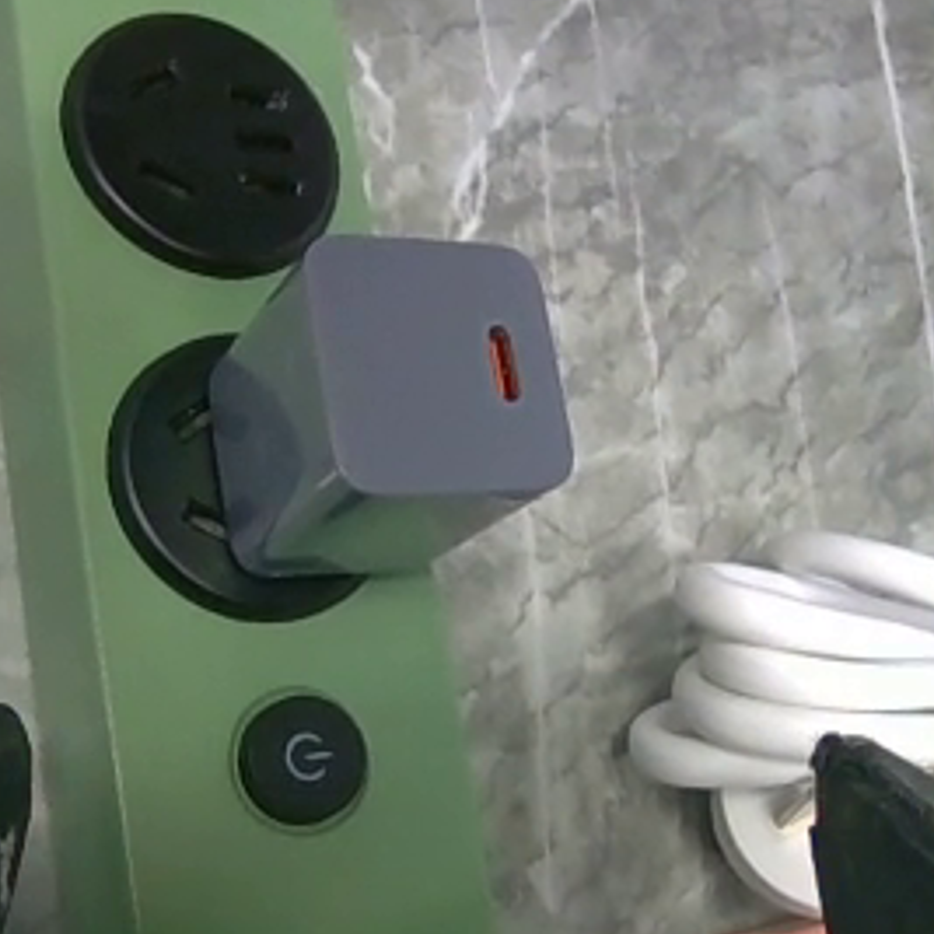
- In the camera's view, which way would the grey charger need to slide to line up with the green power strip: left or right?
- left
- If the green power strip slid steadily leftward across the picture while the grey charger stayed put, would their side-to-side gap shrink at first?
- no
